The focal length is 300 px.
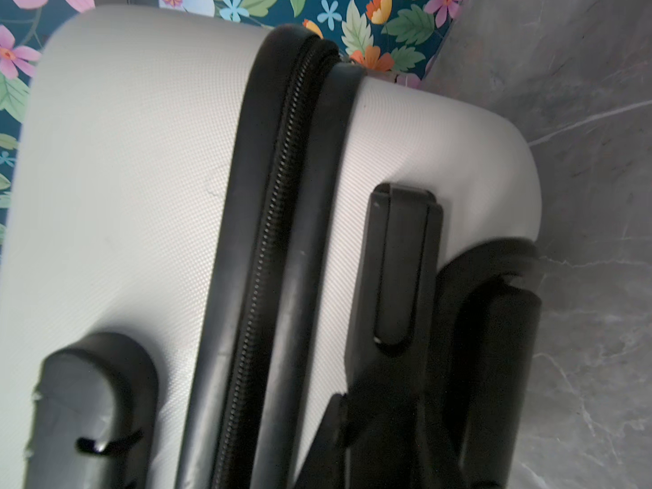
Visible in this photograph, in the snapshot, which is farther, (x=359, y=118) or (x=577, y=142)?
(x=577, y=142)

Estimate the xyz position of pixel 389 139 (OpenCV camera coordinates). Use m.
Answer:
(0.021, -0.032, 0.096)

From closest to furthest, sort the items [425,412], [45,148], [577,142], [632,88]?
[425,412]
[45,148]
[632,88]
[577,142]

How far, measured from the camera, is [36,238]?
0.121m

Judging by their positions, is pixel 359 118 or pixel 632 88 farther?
pixel 632 88

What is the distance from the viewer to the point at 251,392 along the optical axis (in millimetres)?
100

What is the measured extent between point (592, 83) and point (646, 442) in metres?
0.257

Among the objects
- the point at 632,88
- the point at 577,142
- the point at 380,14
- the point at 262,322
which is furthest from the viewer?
the point at 380,14

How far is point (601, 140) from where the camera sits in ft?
0.681

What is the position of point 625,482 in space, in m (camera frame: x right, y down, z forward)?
(0.211, 0.160, 0.185)

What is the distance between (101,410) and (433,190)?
0.395ft

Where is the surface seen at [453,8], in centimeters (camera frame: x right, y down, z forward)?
(18.4, -31.9, 40.3)

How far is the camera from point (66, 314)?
12.0cm

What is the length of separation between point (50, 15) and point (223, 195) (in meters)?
0.466

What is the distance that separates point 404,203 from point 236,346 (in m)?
0.064

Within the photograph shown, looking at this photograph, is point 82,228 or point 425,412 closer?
point 425,412

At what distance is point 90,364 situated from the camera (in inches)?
4.13

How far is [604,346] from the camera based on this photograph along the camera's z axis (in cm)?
20.1

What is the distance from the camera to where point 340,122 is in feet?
0.318

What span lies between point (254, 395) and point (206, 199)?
0.061 metres

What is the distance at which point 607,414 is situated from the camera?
197 mm

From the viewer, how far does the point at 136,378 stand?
10.8cm

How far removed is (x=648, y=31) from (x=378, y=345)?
0.294 metres
